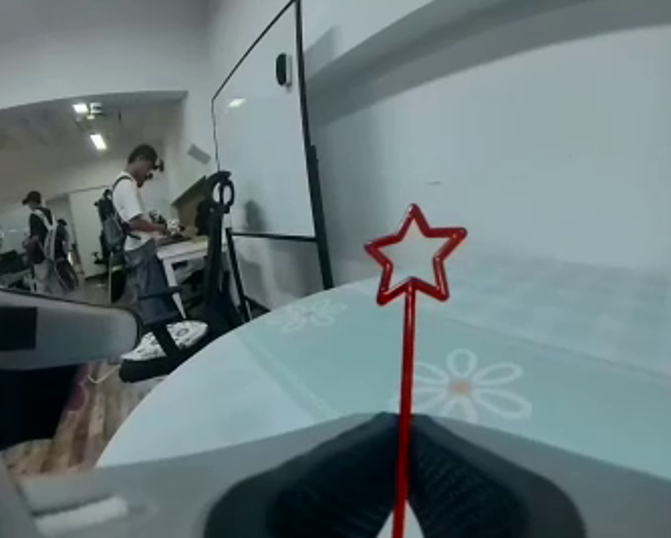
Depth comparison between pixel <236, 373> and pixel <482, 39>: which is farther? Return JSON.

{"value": "pixel <482, 39>"}

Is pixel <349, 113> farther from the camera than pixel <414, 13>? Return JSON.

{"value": true}

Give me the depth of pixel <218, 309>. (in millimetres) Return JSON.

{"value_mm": 1381}

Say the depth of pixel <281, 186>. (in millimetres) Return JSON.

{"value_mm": 1253}

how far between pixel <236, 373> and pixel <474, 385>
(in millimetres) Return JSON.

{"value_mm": 331}

